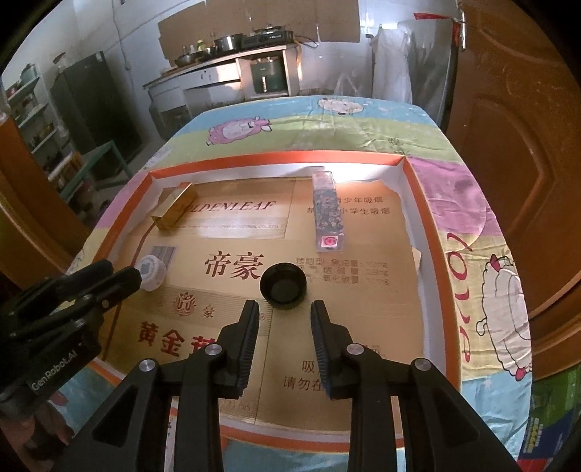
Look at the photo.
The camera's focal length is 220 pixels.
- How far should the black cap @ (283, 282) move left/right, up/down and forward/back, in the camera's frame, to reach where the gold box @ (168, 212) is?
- 0.115 meters to the left, then 0.058 meters up, then 0.053 meters forward
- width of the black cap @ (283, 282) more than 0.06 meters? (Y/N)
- N
